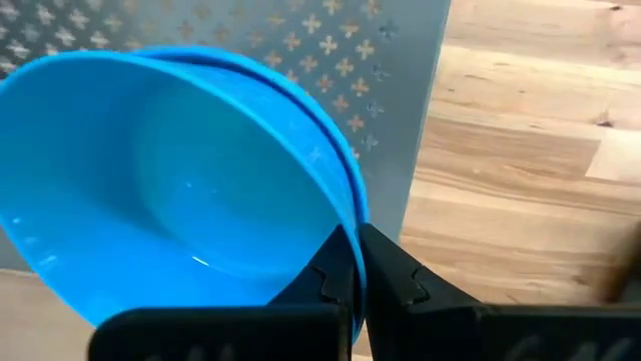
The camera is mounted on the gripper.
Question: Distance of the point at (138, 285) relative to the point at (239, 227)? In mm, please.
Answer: 47 mm.

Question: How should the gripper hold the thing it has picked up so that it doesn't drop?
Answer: Keep a firm, steady grip on the rim and move it slowly.

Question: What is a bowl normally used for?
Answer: Holding or mixing food

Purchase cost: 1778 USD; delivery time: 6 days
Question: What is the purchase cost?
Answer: 1778 USD

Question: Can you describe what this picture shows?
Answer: A black gripper is holding the rim of a blue bowl-like container, with another blue rim right behind it, above a grey mat with a pattern of small crosses on a wooden surface.

